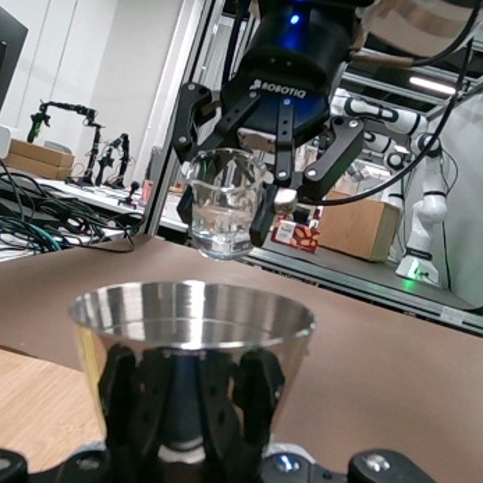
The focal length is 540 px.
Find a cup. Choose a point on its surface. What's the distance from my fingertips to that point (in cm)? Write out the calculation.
Where the fingertips would meet: pixel (194, 421), depth ≈ 16.4 cm
Cup: pixel (224, 177), depth ≈ 35.0 cm
Forward = object depth - fingertip depth = 35.0 - 16.4 = 18.6 cm
Right of the fingertips ≈ 0.8 cm
Down from the fingertips ≈ -8.8 cm
Straight-line distance = √(forward² + right² + down²) = √(18.6² + 0.8² + (-8.8)²) = 20.6 cm
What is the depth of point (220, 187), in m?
0.351
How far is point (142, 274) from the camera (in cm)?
93.8
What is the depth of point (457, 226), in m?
2.690
